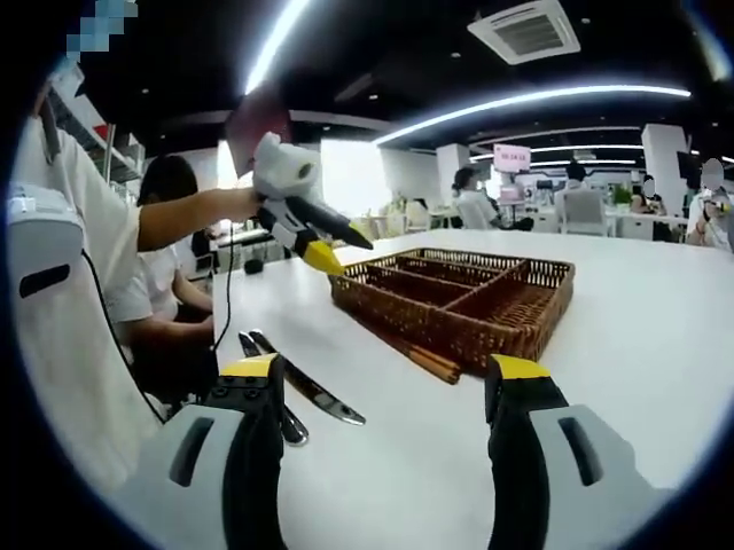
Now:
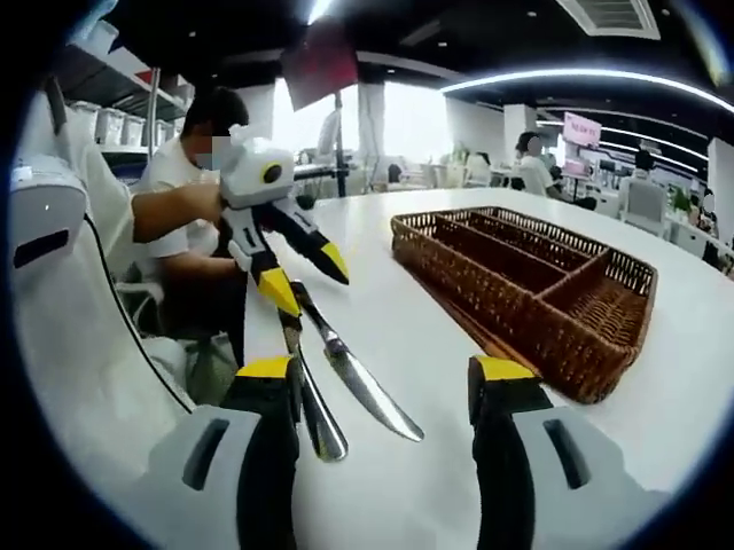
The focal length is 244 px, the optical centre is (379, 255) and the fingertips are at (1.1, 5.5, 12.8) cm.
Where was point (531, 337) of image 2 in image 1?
[446, 340]
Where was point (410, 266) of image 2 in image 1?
[348, 309]
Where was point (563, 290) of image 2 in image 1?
[471, 301]
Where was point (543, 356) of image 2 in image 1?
[459, 353]
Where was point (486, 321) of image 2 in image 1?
[410, 337]
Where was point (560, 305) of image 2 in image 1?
[470, 313]
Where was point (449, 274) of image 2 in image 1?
[377, 308]
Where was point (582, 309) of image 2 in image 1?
[500, 314]
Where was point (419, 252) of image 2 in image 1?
[354, 296]
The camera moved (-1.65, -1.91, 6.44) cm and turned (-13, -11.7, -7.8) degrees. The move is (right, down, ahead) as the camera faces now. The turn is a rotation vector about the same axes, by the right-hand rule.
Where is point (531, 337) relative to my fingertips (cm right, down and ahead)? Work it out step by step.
In image 1: (446, 340)
Lens distortion: too large to triangulate
Depth ≈ 15.2 cm
Right of the camera ≈ 11.6 cm
Down from the camera ≈ 6.3 cm
From the fingertips = (right, down, depth) - fingertips = (11.6, 6.3, 15.2) - (1.1, 5.5, 12.8) = (10.5, 0.8, 2.4) cm
Would the fingertips close on that exact spot? no
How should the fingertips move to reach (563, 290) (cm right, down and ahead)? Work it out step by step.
In image 1: (471, 301)
Lens distortion: too large to triangulate
Depth ≈ 17.7 cm
Right of the camera ≈ 17.0 cm
Down from the camera ≈ 3.2 cm
From the fingertips = (right, down, depth) - fingertips = (17.0, 3.2, 17.7) - (1.1, 5.5, 12.8) = (15.9, -2.3, 4.9) cm
Would the fingertips close on that exact spot? no
